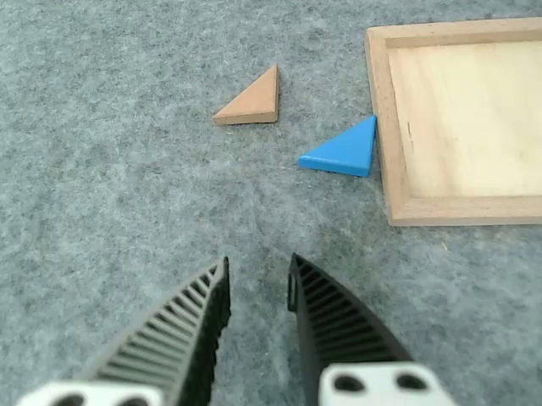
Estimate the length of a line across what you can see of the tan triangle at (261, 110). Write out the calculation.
Physical span ≈ 2.3 cm
Edges: (243, 90), (271, 122)
Span in pixels = √((271 - 243)² + (122 - 90)²) = 43 px
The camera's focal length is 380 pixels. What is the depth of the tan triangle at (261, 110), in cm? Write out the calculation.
Depth = focal length × physical span / span in pixels = 380 × 2.3 / 43 = 20.3 cm
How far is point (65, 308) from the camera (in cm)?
17.3
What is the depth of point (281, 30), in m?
0.241
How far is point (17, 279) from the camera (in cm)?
18.1
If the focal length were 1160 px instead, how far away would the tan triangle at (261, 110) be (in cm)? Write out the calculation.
Depth = focal length × physical span / span in pixels = 1160 × 2.3 / 43 = 62.0 cm
